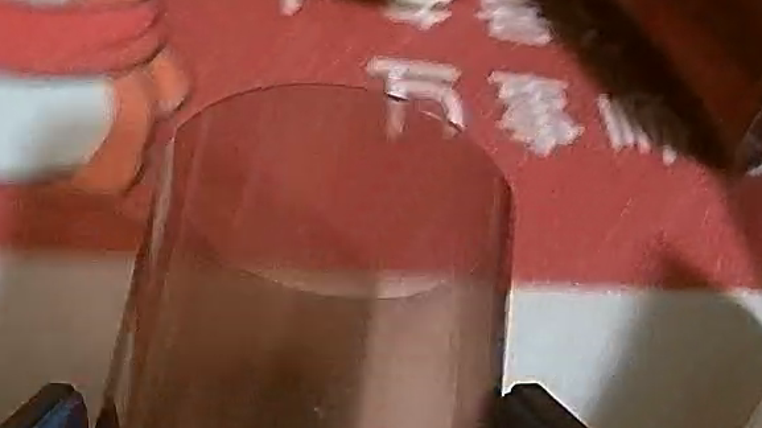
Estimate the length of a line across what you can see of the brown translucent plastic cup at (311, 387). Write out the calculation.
Actual span ≈ 5.3 cm
Endpoints: (113, 365), (494, 408)
Span in pixels = sqrt((494 - 113)^2 + (408 - 365)^2) = 383 px
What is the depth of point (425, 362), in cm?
12.8
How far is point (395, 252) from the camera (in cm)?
13.5
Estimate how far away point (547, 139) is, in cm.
26.7
